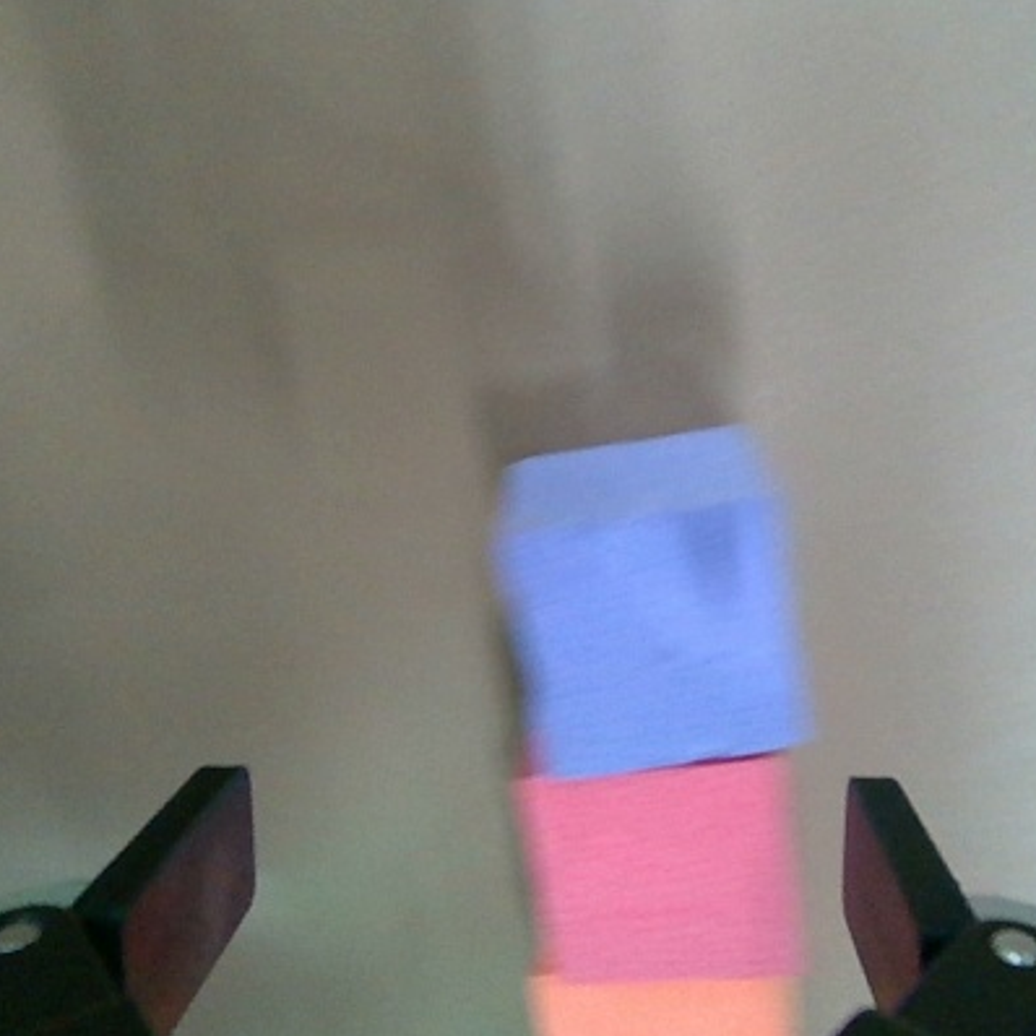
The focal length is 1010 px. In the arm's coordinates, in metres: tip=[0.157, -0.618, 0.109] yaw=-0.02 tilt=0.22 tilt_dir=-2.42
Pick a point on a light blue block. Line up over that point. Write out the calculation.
Light blue block: at (644, 563)
Where the gripper would land: (606, 680)
Gap right in the image ≈ 0.008 m
Gap up in the image ≈ 0.025 m
Image right, in the arm's axes = (cos(yaw), sin(yaw)) = (cos(-0.02), sin(-0.02)) = (1.000, -0.020)
Image up, in the arm's axes = (-sin(yaw), cos(yaw)) = (0.020, 1.000)
Move = gap right · image right + gap up · image up = 0.008 · (1.000, -0.020) + 0.025 · (0.020, 1.000) = (0.009, 0.025) m
Goal = tip + move = (0.157, -0.618) + (0.009, 0.025) = (0.166, -0.593) m
Length of the move = √(0.009² + 0.025²) = 0.027 m
Lined up before the move (within 0.02 m)? 0.027 ≥ 0.02, so no
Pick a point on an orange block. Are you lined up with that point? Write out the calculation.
Orange block: at (581, 1019)
Where the gripper would land: (606, 680)
Gap right in the image ≈ -0.009 m
Gap up in the image ≈ -0.095 m
Image right, in the arm's axes = (cos(yaw), sin(yaw)) = (cos(-0.02), sin(-0.02)) = (1.000, -0.020)
Image up, in the arm's axes = (-sin(yaw), cos(yaw)) = (0.020, 1.000)
Move = gap right · image right + gap up · image up = -0.009 · (1.000, -0.020) + (-0.095) · (0.020, 1.000) = (-0.011, -0.095) m
Goal = tip + move = (0.157, -0.618) + (-0.011, -0.095) = (0.146, -0.713) m
Length of the move = √((-0.011)² + (-0.095)²) = 0.096 m
Lined up (within 0.02 m)? 0.096 ≥ 0.02, so no
